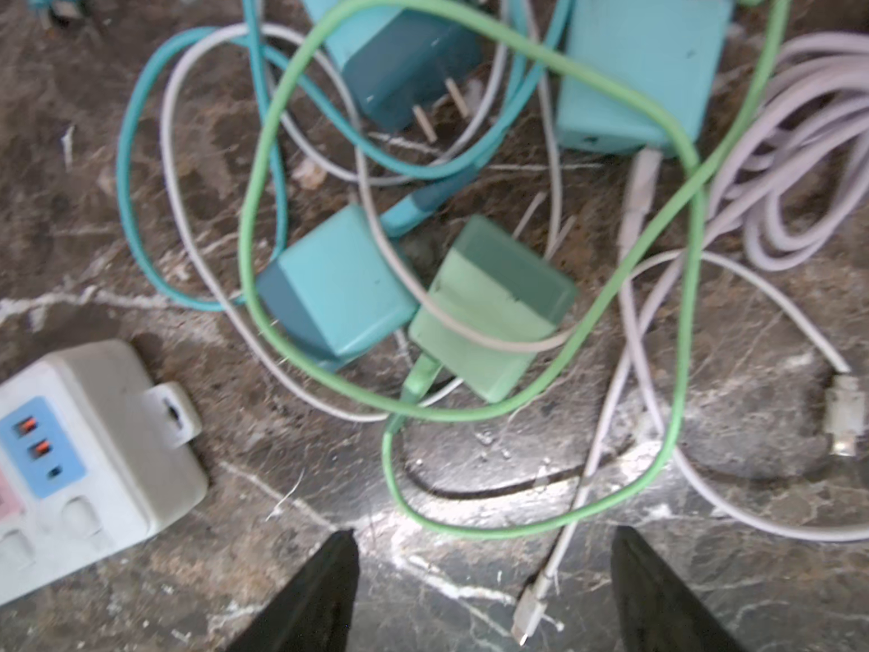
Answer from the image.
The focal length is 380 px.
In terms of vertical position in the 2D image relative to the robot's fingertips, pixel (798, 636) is further down.
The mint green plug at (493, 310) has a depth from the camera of 117 millimetres.
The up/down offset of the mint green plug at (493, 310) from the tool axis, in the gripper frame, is 42 millimetres up.
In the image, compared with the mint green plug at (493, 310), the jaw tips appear lower.
